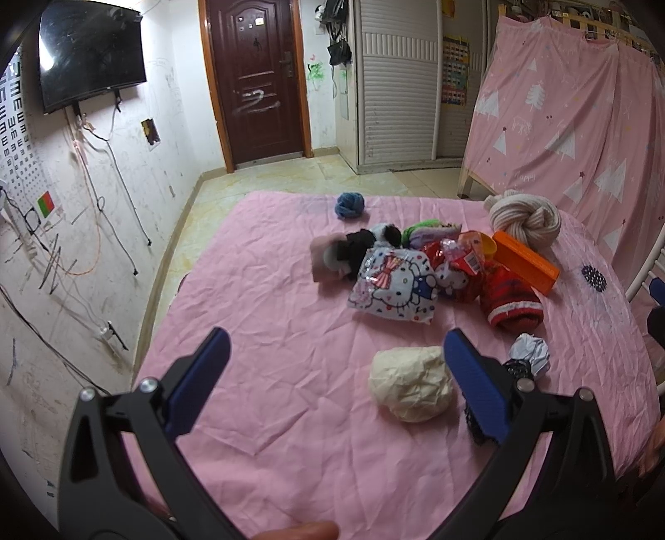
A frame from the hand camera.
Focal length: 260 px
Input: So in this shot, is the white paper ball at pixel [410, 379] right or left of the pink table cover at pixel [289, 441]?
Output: right
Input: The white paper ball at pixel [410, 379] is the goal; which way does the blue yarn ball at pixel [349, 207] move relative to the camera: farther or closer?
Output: closer
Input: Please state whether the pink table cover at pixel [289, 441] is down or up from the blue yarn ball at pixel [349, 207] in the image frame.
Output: down
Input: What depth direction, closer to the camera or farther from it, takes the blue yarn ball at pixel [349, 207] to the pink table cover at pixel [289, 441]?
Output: closer
